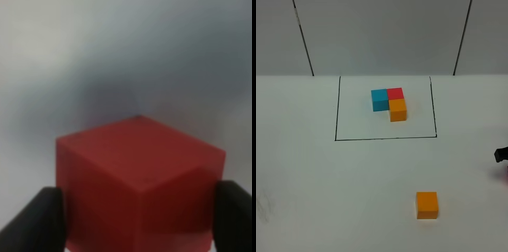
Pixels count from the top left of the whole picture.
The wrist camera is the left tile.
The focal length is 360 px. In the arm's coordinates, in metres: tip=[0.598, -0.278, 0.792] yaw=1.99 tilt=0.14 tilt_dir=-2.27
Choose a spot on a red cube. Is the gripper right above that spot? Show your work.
Red cube: pixel (134, 169)
Where the gripper would land: (130, 200)
Gap right in the image ≈ 0.000 m
Gap up in the image ≈ 0.015 m
Image right, in the arm's axes = (cos(yaw), sin(yaw)) = (cos(1.99), sin(1.99)) = (-0.407, 0.913)
Image up, in the arm's axes = (-sin(yaw), cos(yaw)) = (-0.913, -0.407)
Move = gap right · image right + gap up · image up = 0.000 · (-0.407, 0.913) + 0.015 · (-0.913, -0.407) = (-0.014, -0.006) m
Target = tip + move = (0.598, -0.278) + (-0.014, -0.006) = (0.584, -0.284) m
Distance to move = √((-0.014)² + (-0.006)²) = 0.015 m
Lined up (within 0.02 m)? 0.015 < 0.02, so yes
